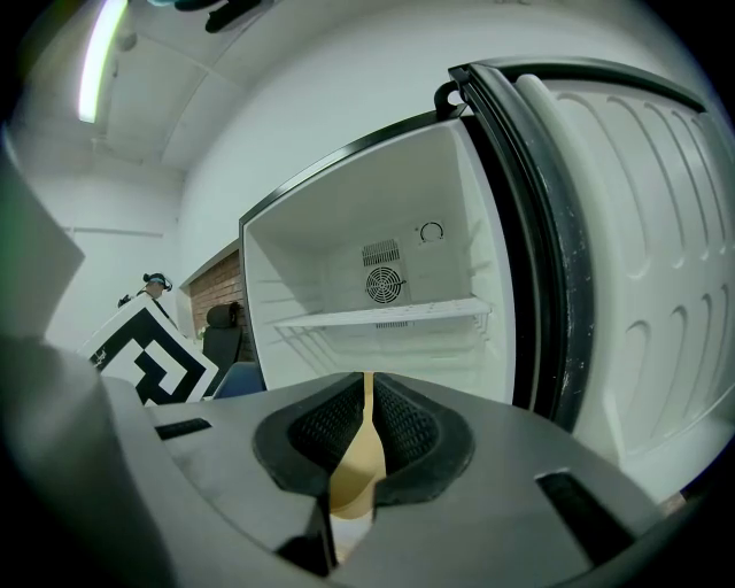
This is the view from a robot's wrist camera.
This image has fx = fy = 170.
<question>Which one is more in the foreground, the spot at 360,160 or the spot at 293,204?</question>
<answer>spot at 360,160</answer>
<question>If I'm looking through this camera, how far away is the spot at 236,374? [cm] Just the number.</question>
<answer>63.5</answer>
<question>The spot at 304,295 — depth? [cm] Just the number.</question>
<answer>41.1</answer>
